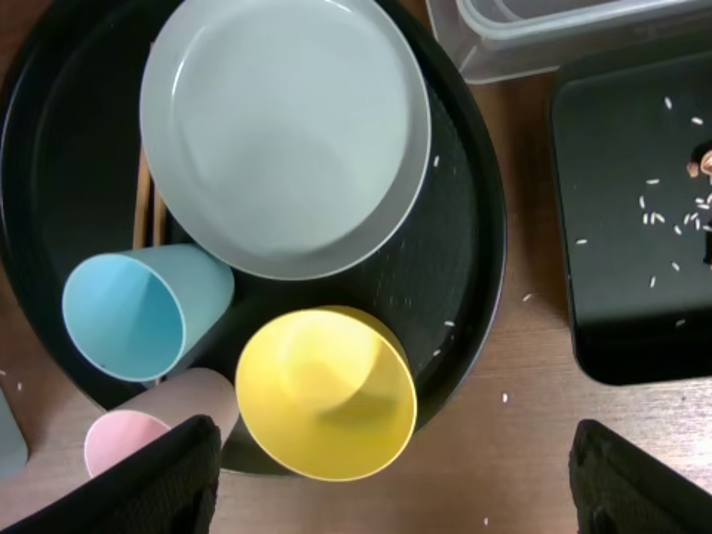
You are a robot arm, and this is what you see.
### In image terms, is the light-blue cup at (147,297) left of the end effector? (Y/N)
Y

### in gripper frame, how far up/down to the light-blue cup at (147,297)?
It's 85 mm down.

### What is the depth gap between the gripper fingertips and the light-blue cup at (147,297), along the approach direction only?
About 217 mm, forward only.

